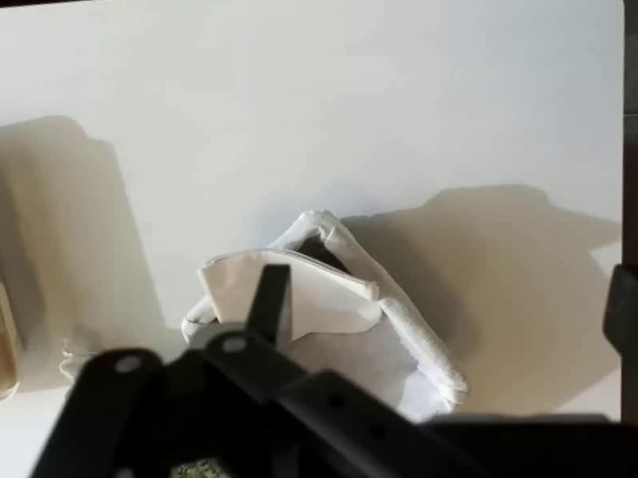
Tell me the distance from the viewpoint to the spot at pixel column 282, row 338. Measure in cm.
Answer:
13.8cm
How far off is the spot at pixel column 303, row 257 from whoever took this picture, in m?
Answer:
0.419m
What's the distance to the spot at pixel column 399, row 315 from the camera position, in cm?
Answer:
42.5cm
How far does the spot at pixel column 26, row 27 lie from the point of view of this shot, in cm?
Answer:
50.2cm
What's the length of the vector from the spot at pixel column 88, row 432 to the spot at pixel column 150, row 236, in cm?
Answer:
44.9cm
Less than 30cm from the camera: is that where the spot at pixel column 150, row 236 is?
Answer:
nope
